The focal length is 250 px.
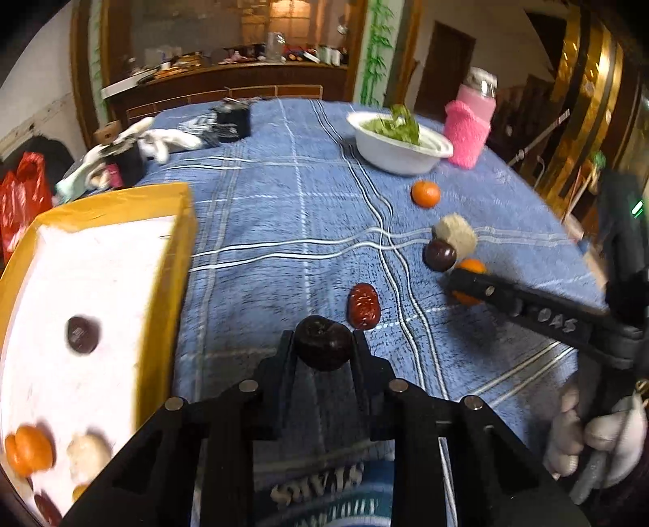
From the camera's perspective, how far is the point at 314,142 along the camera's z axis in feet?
1.08

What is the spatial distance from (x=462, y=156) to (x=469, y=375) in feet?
1.21

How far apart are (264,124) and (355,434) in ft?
1.43

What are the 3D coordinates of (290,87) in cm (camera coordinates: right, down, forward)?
(-14.2, -79.5, 84.6)

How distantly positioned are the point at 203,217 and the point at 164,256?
89 mm

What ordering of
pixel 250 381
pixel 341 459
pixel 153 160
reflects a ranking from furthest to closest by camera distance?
pixel 153 160 > pixel 341 459 > pixel 250 381

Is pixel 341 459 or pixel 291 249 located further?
pixel 291 249

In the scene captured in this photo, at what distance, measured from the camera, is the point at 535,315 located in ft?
0.28

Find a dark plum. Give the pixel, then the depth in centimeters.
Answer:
[323,344], 10.5 centimeters

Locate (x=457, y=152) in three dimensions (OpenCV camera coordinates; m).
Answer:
(0.230, -0.206, 0.346)

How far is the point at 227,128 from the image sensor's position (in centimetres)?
30.4

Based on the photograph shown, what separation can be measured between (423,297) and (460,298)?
1.27 inches

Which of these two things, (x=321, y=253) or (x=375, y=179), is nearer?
(x=321, y=253)

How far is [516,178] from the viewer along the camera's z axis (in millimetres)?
391

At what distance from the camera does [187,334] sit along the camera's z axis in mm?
138

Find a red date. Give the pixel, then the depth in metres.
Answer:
[364,305], 0.150 metres

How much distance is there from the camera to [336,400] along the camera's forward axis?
0.12m

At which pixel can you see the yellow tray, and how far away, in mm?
[170,259], 135 mm

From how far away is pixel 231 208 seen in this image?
0.21 metres

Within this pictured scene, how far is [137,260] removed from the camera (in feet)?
0.54

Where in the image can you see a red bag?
[16,202]
